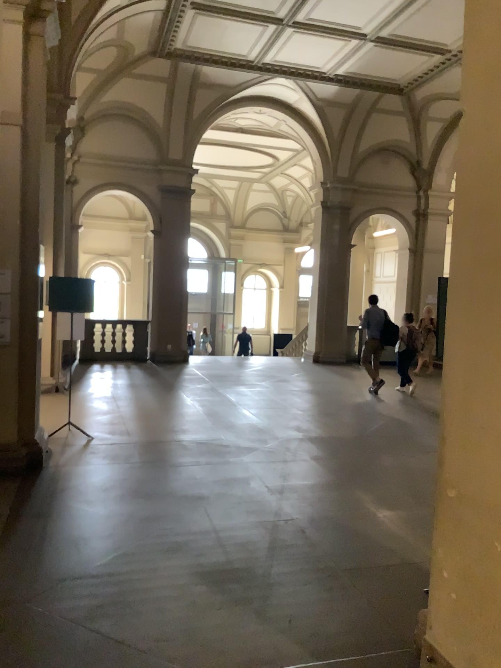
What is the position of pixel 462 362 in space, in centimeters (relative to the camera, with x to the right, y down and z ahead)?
(86, 15, 227)

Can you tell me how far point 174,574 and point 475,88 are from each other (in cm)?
296

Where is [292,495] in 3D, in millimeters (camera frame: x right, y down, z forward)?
(356, 1408, 4652)

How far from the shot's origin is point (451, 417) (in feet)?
7.59

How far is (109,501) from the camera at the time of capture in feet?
14.4

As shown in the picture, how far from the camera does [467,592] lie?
2.16 m

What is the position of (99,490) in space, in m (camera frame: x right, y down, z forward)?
(-1.24, 1.35, 4.59)

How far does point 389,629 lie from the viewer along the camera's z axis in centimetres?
284

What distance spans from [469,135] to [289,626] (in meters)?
2.46

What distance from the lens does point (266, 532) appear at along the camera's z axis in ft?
12.9

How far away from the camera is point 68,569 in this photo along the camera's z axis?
3.31 meters

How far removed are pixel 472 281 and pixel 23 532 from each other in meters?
3.24

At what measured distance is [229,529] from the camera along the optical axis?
3.95 metres

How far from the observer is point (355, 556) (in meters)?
3.63

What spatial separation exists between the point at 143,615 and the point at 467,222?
2.45 metres

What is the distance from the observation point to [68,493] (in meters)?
4.48
